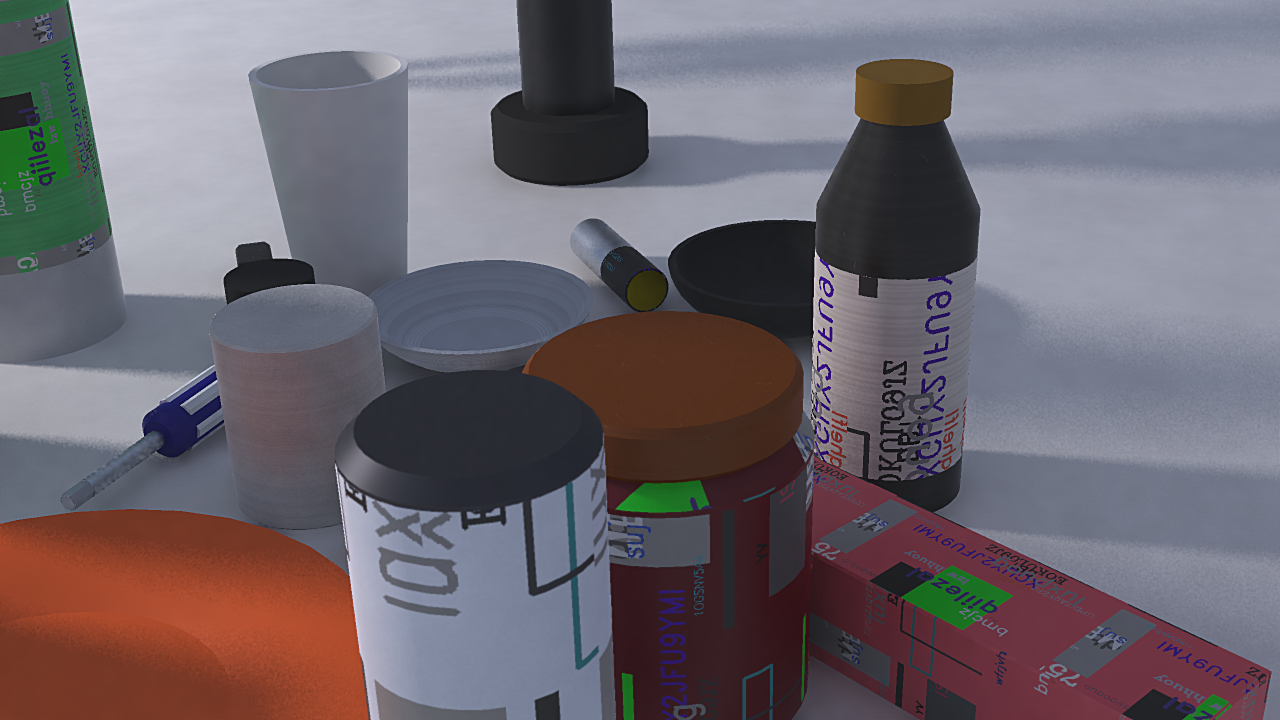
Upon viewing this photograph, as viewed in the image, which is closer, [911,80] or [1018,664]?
[1018,664]

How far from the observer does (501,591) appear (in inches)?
11.29

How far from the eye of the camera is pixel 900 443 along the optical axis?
50.2cm

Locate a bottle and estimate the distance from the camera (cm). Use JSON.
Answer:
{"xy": [896, 289], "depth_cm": 47.8}

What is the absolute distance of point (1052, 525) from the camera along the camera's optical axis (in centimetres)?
50.8

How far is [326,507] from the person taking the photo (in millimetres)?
515

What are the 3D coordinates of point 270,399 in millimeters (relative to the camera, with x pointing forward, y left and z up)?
(496, 120, -13)

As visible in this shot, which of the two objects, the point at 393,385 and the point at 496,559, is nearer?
the point at 496,559

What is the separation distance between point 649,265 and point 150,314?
22.7 cm

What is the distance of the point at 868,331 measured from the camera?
487mm

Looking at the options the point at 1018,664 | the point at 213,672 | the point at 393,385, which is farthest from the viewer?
the point at 393,385

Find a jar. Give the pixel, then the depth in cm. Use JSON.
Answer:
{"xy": [699, 510], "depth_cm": 36.4}

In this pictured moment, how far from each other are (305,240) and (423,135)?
0.278m

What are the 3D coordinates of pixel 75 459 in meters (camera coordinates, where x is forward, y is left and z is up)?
(0.567, 0.210, -0.037)

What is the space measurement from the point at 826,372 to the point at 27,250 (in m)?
0.340

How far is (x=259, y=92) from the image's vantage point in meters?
0.630

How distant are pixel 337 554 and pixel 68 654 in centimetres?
9.0

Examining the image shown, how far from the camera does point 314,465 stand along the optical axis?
0.507 metres

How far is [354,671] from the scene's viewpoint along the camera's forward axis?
42.5 centimetres
